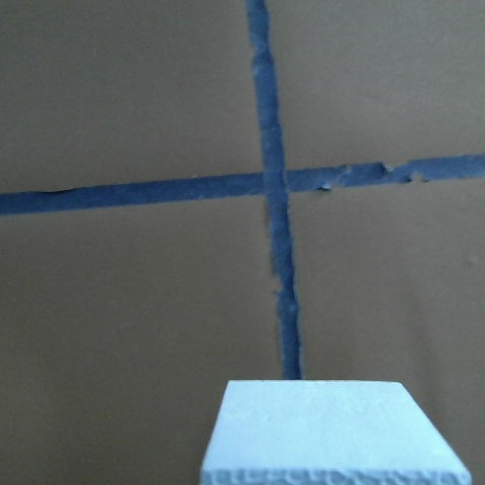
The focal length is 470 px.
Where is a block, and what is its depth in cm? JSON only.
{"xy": [283, 431], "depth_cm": 11.0}
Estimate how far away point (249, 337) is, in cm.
20.2
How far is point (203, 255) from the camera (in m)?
0.205
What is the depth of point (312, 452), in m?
0.102
